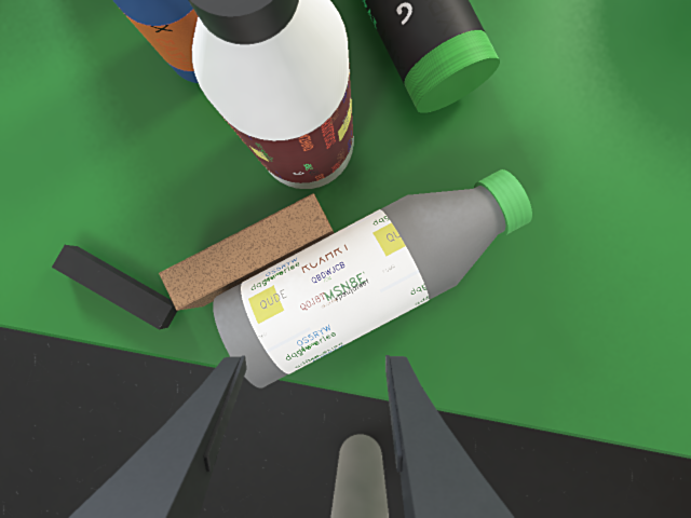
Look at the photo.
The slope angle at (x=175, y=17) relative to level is 89 deg.
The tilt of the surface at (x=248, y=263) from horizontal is 1 deg.
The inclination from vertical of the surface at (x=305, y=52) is 27 deg.
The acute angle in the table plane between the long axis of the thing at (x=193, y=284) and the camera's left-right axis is 27 deg.
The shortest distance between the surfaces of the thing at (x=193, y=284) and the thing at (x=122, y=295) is 11 mm.
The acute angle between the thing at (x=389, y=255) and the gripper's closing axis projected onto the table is 27 deg.
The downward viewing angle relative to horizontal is 86 deg.
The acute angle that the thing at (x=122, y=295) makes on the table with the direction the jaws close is 29 deg.
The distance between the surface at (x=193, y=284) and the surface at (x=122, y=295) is 55 mm.
